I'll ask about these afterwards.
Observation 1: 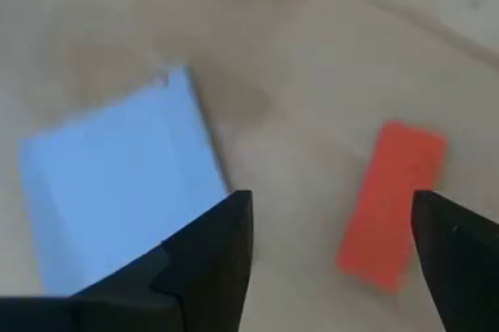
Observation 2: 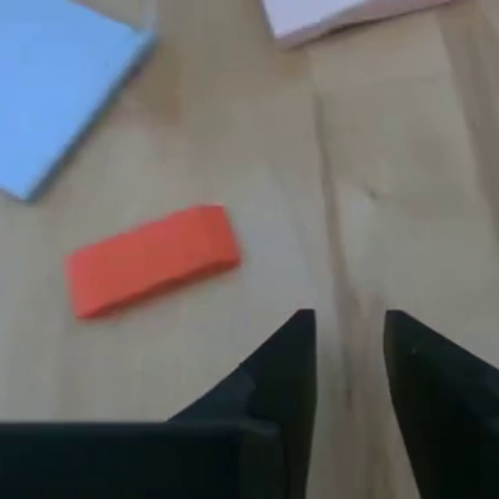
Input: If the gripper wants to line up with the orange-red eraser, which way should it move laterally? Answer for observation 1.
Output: Right
